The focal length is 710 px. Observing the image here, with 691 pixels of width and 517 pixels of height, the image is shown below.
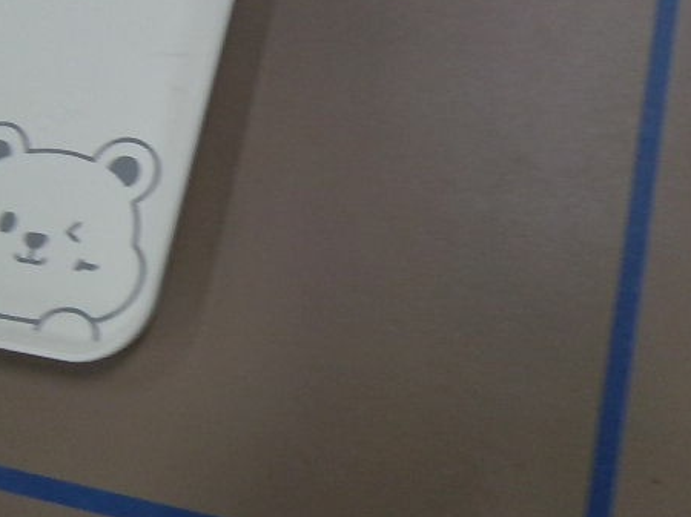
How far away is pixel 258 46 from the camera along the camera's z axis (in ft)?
1.178

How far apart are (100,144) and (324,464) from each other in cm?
18.5

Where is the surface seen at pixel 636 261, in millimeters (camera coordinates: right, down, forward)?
(126, 1, 313)

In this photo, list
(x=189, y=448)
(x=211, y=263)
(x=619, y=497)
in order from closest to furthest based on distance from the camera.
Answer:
(x=619, y=497) < (x=189, y=448) < (x=211, y=263)

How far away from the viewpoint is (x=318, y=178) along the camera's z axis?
0.336m

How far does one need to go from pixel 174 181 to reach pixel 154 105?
1.86 inches

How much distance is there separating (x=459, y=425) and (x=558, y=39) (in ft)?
0.625

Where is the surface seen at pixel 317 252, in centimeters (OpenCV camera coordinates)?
(-1.3, -0.3, 32.7)

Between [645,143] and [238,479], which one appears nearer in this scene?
[238,479]

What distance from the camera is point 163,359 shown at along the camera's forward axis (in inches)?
12.63

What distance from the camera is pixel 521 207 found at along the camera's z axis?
0.324m

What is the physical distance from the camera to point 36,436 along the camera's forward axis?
31.6 centimetres

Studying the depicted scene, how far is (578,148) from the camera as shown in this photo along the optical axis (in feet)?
1.079

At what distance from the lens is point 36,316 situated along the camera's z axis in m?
0.322

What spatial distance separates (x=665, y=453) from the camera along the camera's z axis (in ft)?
0.959

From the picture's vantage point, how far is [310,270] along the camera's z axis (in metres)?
0.325

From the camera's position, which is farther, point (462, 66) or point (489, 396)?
point (462, 66)

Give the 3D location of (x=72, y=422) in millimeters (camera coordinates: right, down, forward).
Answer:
(-123, 74, 317)

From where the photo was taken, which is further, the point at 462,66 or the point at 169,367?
the point at 462,66

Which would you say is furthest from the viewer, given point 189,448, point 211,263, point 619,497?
point 211,263

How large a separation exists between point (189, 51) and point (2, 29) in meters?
0.105

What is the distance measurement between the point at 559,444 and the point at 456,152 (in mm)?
136

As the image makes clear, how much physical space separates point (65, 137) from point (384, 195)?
16.0 centimetres
